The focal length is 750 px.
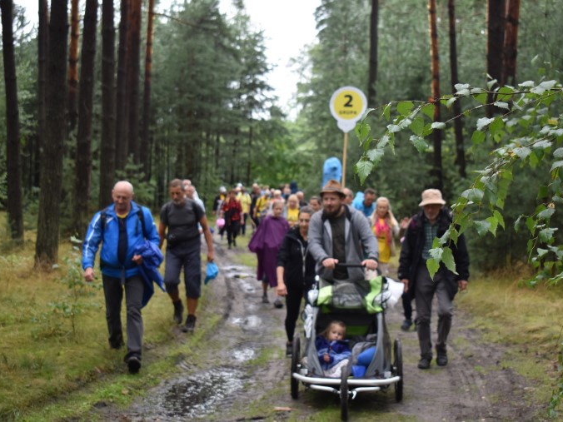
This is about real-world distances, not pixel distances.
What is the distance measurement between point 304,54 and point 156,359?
6248cm

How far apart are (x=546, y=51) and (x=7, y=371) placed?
456 inches

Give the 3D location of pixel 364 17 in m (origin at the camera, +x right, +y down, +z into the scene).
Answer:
(4.44, -10.39, 40.09)

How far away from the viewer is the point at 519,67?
18.0m

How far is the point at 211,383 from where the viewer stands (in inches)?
353

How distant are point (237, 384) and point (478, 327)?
5031mm

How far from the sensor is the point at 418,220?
9.67 metres

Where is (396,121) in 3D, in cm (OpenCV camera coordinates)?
(54, -42, 354)

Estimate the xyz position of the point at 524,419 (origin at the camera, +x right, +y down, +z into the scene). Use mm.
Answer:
(2340, 2016, 7246)

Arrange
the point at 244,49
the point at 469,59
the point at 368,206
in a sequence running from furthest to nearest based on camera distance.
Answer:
the point at 244,49 → the point at 469,59 → the point at 368,206

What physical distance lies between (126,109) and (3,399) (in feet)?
71.7

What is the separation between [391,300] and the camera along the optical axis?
7.93 meters

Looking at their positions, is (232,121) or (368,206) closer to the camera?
(368,206)

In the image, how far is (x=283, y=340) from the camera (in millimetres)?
11456

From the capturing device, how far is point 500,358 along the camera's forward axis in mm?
9999

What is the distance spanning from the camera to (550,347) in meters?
10.1

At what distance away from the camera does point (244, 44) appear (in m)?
52.8

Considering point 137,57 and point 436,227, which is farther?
point 137,57

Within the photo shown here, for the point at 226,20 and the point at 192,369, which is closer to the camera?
the point at 192,369

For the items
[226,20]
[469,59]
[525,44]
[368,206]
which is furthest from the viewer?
[226,20]

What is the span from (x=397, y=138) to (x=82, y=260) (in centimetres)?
1763

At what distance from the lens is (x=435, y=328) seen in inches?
495

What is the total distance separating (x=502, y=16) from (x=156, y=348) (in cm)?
1182
